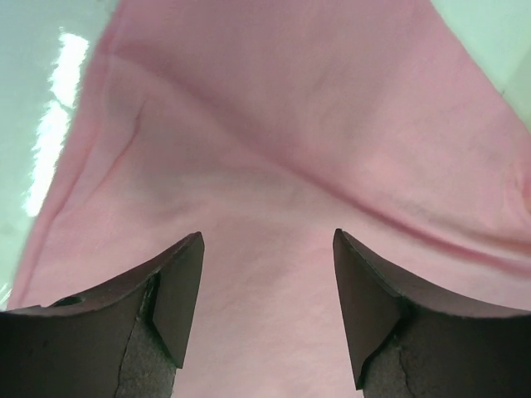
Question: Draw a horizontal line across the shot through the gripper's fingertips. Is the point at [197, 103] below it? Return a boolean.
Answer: False

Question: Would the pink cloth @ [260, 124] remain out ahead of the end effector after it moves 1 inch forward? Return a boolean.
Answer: True

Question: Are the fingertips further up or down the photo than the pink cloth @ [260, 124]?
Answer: Down

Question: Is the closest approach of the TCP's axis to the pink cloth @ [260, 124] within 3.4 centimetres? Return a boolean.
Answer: True

